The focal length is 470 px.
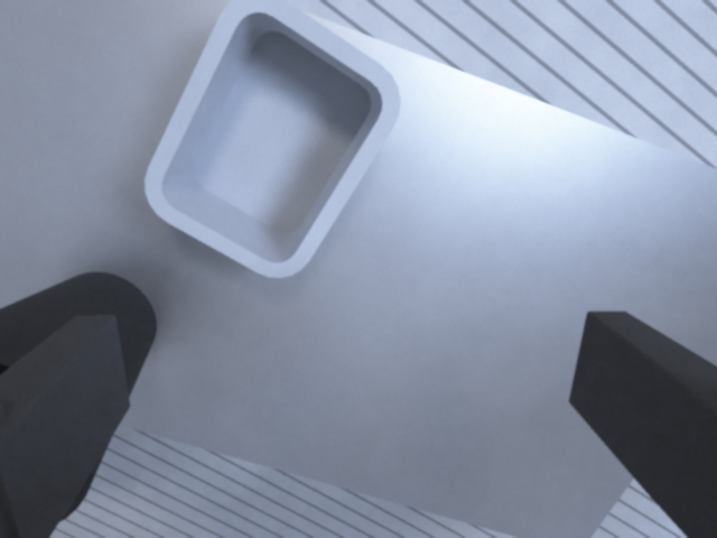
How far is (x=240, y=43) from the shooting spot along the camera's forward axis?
0.606 ft

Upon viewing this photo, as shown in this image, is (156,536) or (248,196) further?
(156,536)

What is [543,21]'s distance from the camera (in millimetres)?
222

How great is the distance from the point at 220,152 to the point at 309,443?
0.183m

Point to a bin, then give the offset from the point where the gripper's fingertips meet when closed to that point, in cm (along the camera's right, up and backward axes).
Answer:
[270,137], offset (-4.2, 8.5, -12.0)

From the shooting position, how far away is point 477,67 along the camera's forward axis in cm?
22.6

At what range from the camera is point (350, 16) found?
215 millimetres

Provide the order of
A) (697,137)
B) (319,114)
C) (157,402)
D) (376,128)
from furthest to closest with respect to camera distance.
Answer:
1. (157,402)
2. (697,137)
3. (319,114)
4. (376,128)

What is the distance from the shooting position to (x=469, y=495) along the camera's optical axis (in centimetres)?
31.4

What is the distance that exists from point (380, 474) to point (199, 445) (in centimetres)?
11.7

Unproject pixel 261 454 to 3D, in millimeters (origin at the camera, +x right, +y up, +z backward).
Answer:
(-62, -118, -294)

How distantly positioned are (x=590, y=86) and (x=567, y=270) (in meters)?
0.093

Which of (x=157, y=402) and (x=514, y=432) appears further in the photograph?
(x=514, y=432)

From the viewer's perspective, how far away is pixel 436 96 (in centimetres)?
22.8

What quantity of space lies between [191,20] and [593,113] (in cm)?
19.6

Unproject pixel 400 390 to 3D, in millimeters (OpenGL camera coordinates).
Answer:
(24, -73, -283)

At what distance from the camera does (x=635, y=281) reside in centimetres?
26.8

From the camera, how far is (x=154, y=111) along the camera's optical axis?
22.1 centimetres
